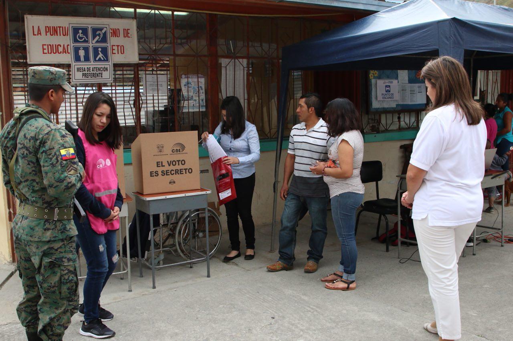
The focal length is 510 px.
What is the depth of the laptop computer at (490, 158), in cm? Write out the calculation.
Endpoints: (488, 148), (488, 169)
Actual span ≈ 21.3 cm
Span in pixels = 169 − 148 = 21 px
Depth = focal length × actual span ÷ span in pixels = 510 × 21.3 ÷ 21 = 517.3 cm
